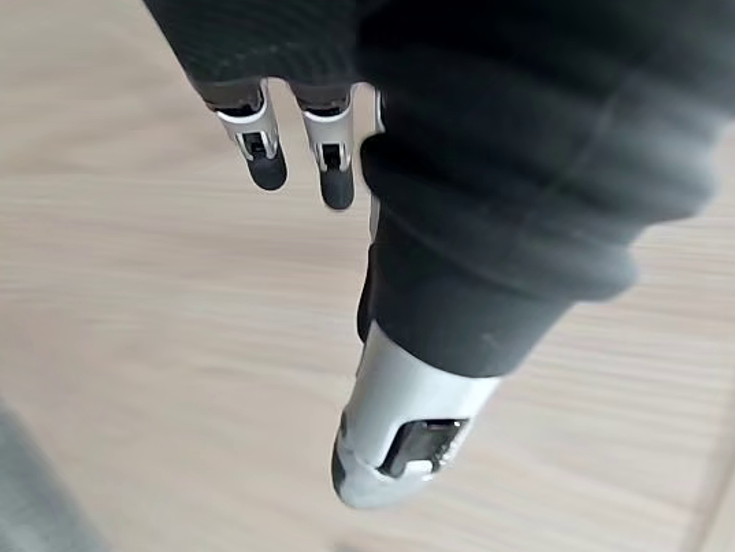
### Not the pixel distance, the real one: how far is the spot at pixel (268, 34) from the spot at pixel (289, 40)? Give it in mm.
4 millimeters

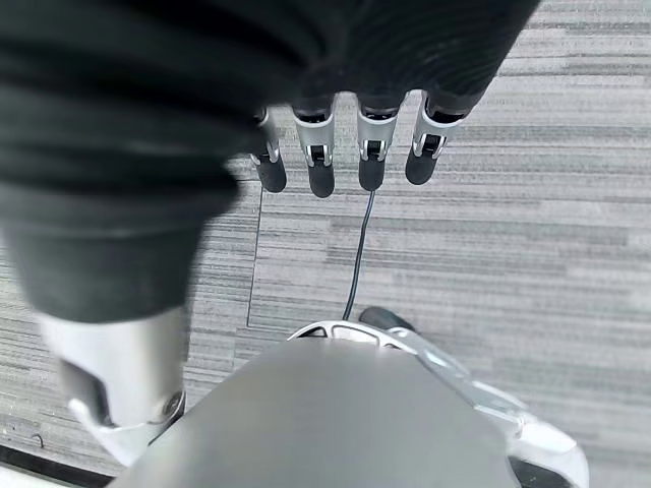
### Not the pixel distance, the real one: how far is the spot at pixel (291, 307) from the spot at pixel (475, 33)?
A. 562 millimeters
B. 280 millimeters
A

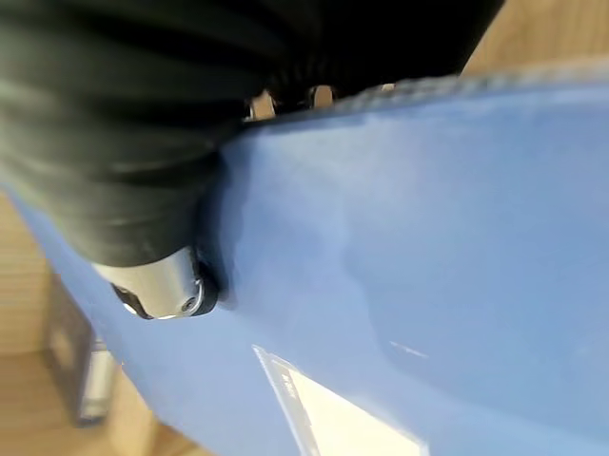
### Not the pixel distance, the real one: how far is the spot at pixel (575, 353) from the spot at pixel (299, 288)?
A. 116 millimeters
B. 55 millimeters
B

